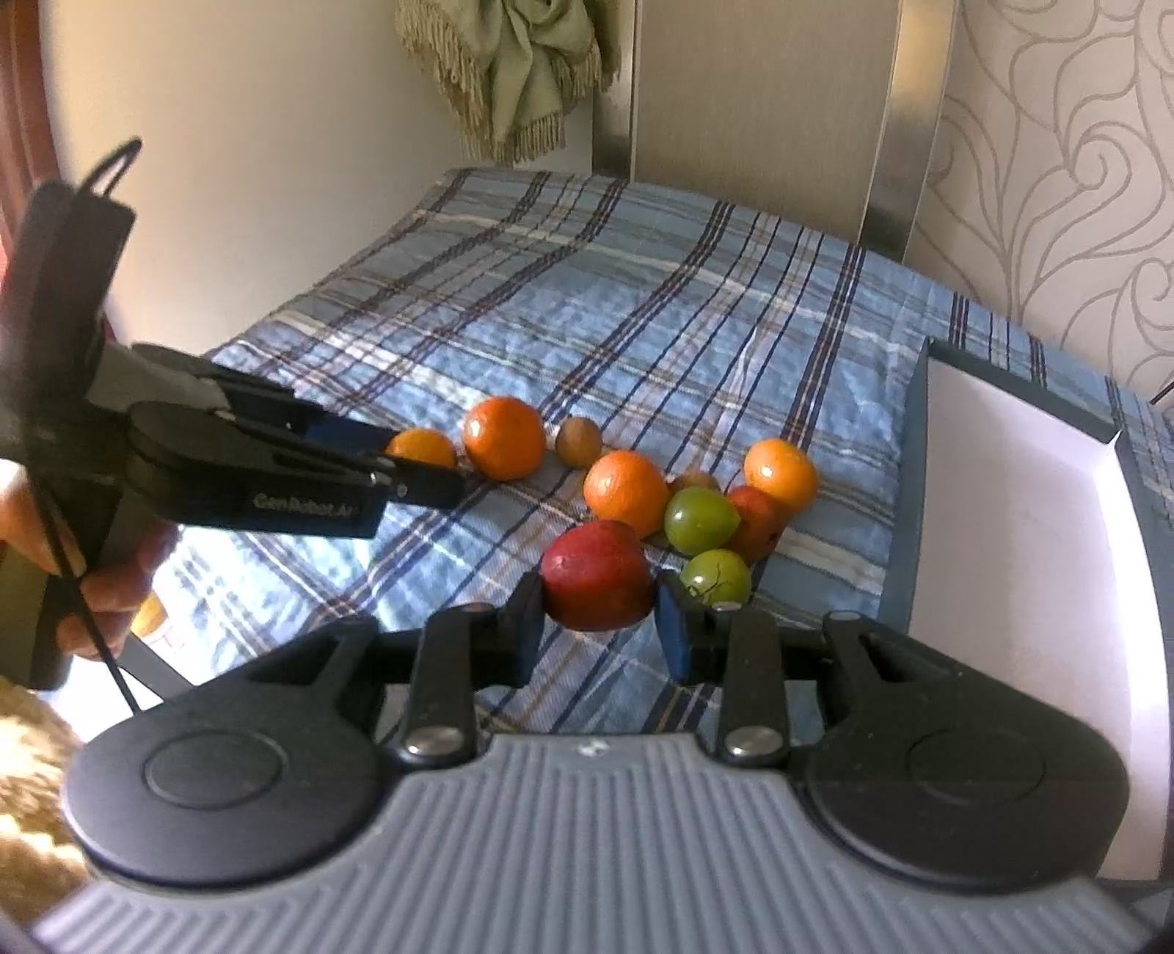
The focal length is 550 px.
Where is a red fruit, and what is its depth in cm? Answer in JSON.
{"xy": [596, 574], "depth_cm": 13.5}
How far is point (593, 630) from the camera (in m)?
0.139
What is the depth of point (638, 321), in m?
0.373
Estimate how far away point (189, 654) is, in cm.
17.3
